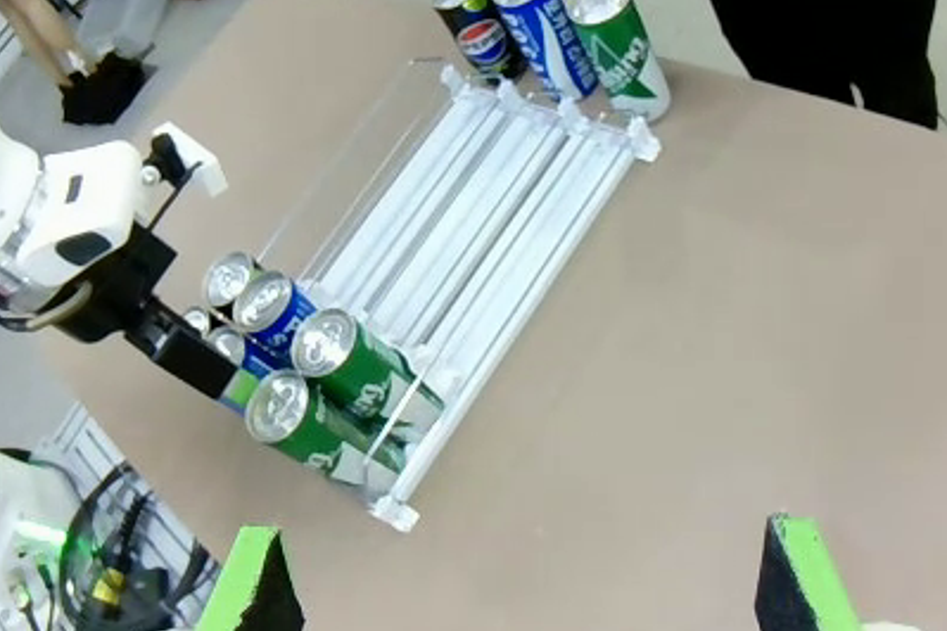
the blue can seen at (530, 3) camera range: 0.690 m
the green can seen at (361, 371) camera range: 0.574 m
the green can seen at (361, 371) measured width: 0.053 m
